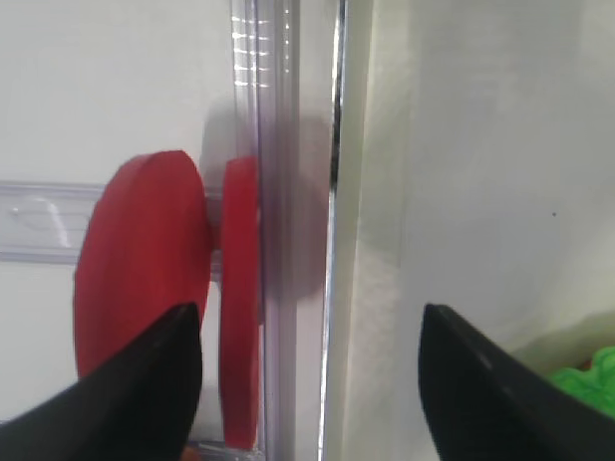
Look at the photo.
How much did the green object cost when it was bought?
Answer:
The photo can't tell us what the green object cost.
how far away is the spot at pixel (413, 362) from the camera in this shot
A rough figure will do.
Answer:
It's about 21 centimeters away.
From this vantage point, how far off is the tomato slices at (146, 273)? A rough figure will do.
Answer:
The depth is 13 centimeters.
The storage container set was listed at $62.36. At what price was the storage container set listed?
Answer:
The storage container set was listed at $62.36.
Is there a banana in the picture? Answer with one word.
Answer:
No
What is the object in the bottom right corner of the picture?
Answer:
It is a bright green object with a bumpy, wavy surface.
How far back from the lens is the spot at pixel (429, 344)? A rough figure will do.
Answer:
11 centimeters.
